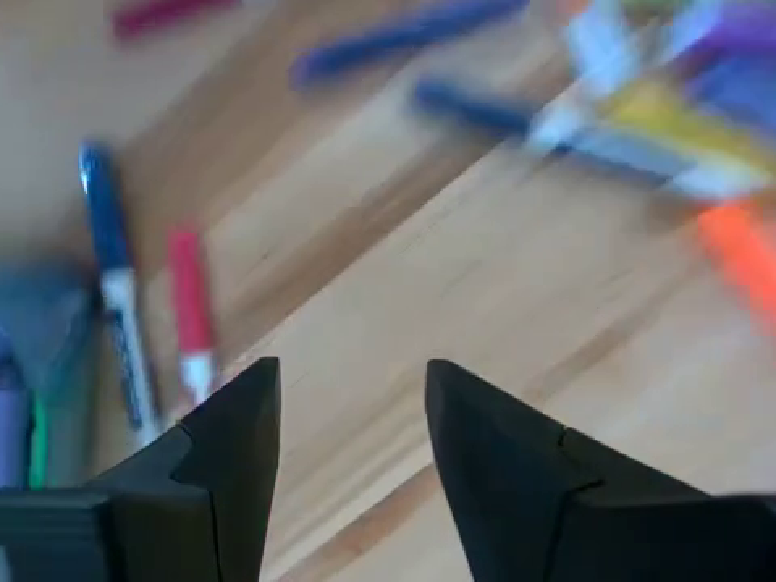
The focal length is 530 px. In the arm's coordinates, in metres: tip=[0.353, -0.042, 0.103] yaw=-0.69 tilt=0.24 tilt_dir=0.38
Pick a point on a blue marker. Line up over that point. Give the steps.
Blue marker: pixel (96, 162)
Spot straight below the gripper: (311, 312)
Offset right in the picture ~ -0.078 m
Offset up in the picture ~ 0.056 m
Picture right, in the arm's axes = (cos(yaw), sin(yaw)) = (cos(-0.69), sin(-0.69)) = (0.771, -0.637)
Picture up, in the arm's axes = (-sin(yaw), cos(yaw)) = (0.637, 0.771)
Move = offset right * picture right + offset up * picture up = -0.078 * (0.771, -0.637) + 0.056 * (0.637, 0.771) = (-0.024, 0.093) m
Target = tip + move = (0.353, -0.042) + (-0.024, 0.093) = (0.329, 0.051) m
Length of the move = sqrt((-0.024)**2 + 0.093**2) = 0.096 m
Lined up before moving (within 0.02 m)? 0.096 >= 0.02, so no
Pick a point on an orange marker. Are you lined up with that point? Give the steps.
Orange marker: pixel (750, 251)
Spot straight below the gripper: (311, 312)
Offset right in the picture ~ 0.173 m
Offset up in the picture ~ 0.023 m
Picture right, in the arm's axes = (cos(yaw), sin(yaw)) = (cos(-0.69), sin(-0.69)) = (0.771, -0.637)
Picture up, in the arm's axes = (-sin(yaw), cos(yaw)) = (0.637, 0.771)
Move = offset right * picture right + offset up * picture up = 0.173 * (0.771, -0.637) + 0.023 * (0.637, 0.771) = (0.148, -0.092) m
Target = tip + move = (0.353, -0.042) + (0.148, -0.092) = (0.501, -0.134) m
Length of the move = sqrt(0.148**2 + (-0.092)**2) = 0.174 m
Lined up (within 0.02 m)? 0.174 >= 0.02, so no
